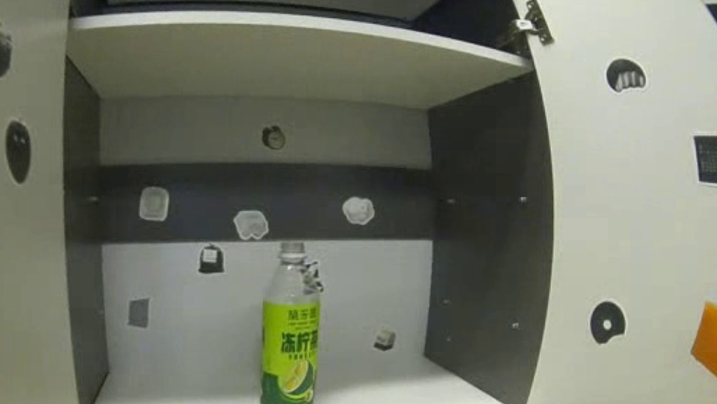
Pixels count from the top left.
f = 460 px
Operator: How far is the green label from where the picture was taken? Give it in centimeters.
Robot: approx. 41.6cm
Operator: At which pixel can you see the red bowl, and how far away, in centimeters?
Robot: not in frame
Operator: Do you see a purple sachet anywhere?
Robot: no
